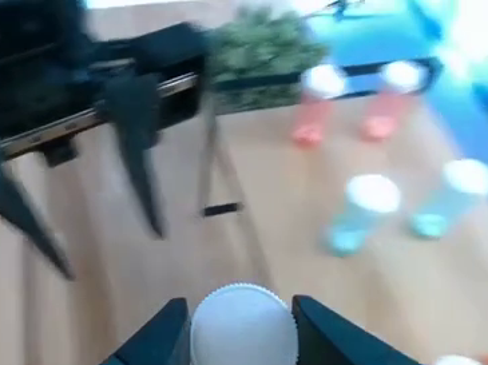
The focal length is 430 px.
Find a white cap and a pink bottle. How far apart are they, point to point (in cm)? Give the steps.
White cap: at (242, 321), depth ≈ 10.0 cm
Pink bottle: at (403, 74), depth ≈ 31.7 cm
Offset across the image ≈ 19.8 cm
Depth offset = 31.7 − 10.0 = 21.7 cm
Total distance = √(offset across the image² + depth offset²) = √(19.8² + 21.7²) = 29.4 cm
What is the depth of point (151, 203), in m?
0.22
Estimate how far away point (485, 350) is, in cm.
28.0
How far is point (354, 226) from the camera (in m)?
0.28
